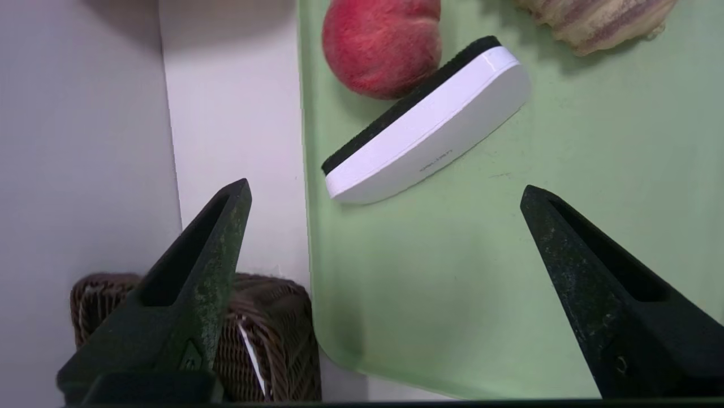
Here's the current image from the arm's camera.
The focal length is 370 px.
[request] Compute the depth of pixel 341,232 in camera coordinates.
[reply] 293 mm
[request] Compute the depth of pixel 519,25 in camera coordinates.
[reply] 215 mm
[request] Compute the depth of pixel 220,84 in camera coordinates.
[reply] 325 mm
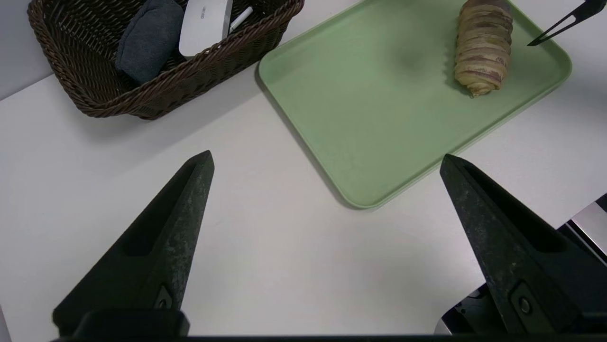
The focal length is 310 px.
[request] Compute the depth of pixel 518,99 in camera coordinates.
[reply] 418 mm
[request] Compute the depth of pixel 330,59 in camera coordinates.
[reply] 450 mm
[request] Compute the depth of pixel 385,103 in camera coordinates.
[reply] 426 mm
